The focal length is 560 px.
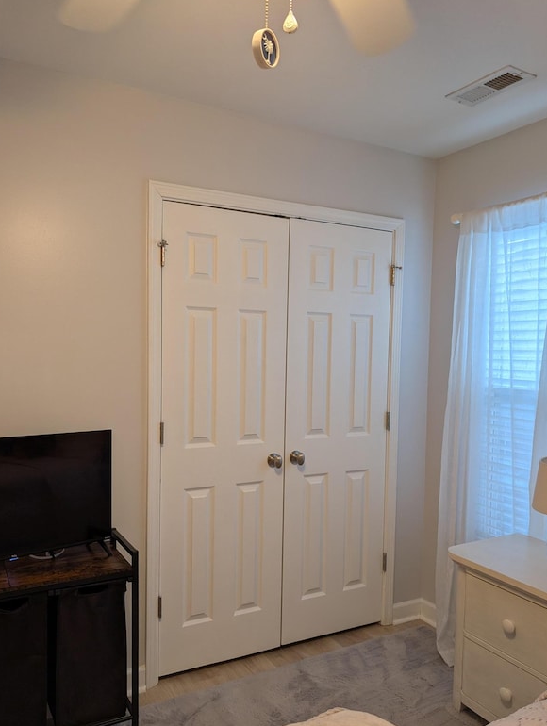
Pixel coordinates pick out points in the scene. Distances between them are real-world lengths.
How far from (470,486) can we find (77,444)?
187 centimetres

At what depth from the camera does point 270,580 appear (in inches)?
109

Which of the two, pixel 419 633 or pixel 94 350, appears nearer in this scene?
pixel 94 350

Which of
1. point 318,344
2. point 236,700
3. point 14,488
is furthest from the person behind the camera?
point 318,344

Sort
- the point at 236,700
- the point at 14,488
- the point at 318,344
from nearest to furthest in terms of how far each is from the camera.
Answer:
the point at 14,488, the point at 236,700, the point at 318,344

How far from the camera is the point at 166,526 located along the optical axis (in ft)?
8.23

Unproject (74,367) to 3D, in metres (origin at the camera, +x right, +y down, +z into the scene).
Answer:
(-0.82, 0.02, 2.31)

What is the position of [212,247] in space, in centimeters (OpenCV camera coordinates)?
(-28, -52, 258)

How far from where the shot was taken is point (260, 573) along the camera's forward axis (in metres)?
2.75

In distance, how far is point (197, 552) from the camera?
8.47 feet

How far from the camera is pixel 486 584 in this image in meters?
2.22

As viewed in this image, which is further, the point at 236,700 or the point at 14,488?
the point at 236,700

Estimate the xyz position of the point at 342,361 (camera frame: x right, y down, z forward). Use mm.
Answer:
(361, -7, 2951)

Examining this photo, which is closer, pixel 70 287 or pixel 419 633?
pixel 70 287

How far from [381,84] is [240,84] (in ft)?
1.86

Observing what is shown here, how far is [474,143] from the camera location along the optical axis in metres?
2.96

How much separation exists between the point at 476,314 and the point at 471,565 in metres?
1.20

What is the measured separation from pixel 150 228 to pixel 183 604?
5.55 ft

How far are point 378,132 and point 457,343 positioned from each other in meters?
1.12

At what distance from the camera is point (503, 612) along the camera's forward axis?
2.14m

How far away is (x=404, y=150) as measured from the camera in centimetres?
308

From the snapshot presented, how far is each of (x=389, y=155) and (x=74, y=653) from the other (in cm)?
276

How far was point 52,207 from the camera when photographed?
7.38 feet
